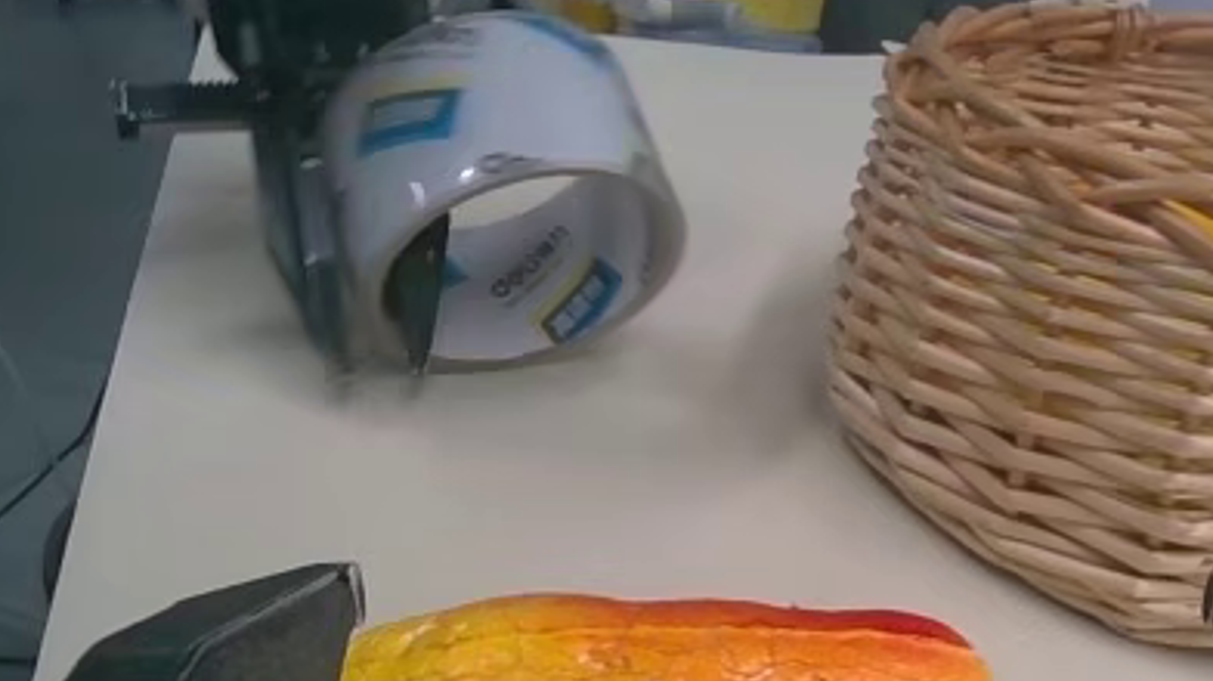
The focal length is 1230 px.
If the basket @ [1205, 295] were picked up and set down at the tape roll, which way would it have moved across the image: left or right?
Left
If the robot picked up the tape roll and carried it over to the basket @ [1205, 295], would it move up or down in the image?
Down
In the robot's view, is the tape roll wider than 40 millimeters? True or false?
True
